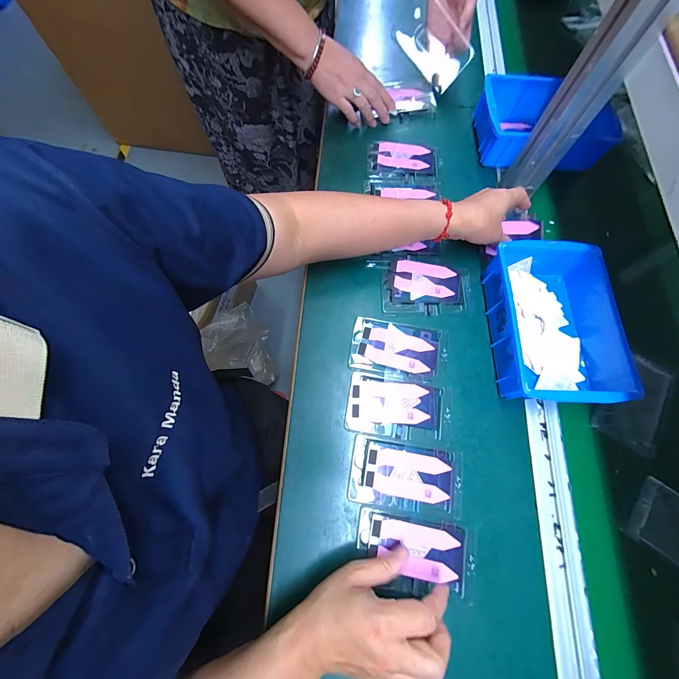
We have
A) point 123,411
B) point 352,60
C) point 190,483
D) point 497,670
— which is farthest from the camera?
point 352,60

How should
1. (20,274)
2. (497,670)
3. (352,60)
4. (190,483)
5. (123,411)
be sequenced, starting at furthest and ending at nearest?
(352,60), (497,670), (190,483), (123,411), (20,274)

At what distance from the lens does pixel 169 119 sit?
4.648 feet

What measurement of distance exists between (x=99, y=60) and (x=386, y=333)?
1.65m

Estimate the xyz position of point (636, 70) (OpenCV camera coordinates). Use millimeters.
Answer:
(306, -277, 313)

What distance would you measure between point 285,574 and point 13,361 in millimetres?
314

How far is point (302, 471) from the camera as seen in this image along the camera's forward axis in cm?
36.1

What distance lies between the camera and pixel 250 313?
83.5 centimetres

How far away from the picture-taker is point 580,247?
391 mm

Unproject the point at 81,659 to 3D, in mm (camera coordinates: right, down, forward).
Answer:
(-134, 165, 157)

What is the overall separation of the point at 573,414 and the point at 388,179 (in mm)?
432

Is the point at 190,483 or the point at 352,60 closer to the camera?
the point at 190,483

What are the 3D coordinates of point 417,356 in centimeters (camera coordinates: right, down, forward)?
(10.2, 2.2, 39.7)

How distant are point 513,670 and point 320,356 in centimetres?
38.3

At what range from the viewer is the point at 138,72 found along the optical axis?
1200 millimetres

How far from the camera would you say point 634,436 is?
374 millimetres

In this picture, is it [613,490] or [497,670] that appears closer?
[497,670]

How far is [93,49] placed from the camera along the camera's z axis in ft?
3.71

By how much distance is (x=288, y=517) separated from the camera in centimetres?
34.4

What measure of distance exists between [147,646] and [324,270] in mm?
407

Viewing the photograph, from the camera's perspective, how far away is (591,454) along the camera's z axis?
0.38 meters

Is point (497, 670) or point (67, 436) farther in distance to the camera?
point (497, 670)

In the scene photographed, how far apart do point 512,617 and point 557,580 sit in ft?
0.21
